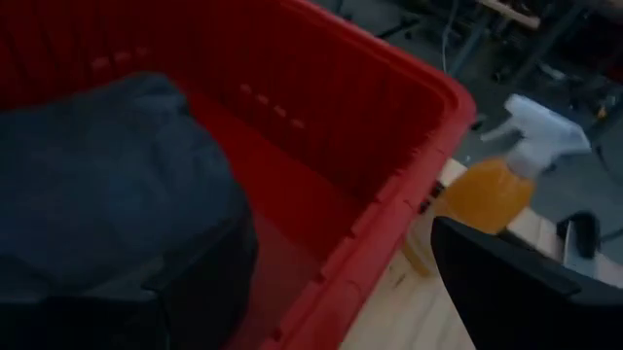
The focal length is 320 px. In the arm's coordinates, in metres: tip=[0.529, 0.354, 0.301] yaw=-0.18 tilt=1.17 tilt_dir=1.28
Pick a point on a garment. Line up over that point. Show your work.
Garment: at (107, 175)
Spot straight below the gripper: (310, 294)
Offset right in the picture ≈ -0.160 m
Offset up in the picture ≈ 0.133 m
Picture right, in the arm's axes = (cos(yaw), sin(yaw)) = (cos(-0.18), sin(-0.18)) = (0.984, -0.179)
Picture up, in the arm's axes = (-sin(yaw), cos(yaw)) = (0.179, 0.984)
Move = offset right × picture right + offset up × picture up = -0.160 × (0.984, -0.179) + 0.133 × (0.179, 0.984) = (-0.134, 0.160) m
Target = tip + move = (0.529, 0.354) + (-0.134, 0.160) = (0.395, 0.514) m
Length of the move = √((-0.134)² + 0.160²) = 0.209 m
Lined up already (within 0.02 m)? 0.209 ≥ 0.02, so no
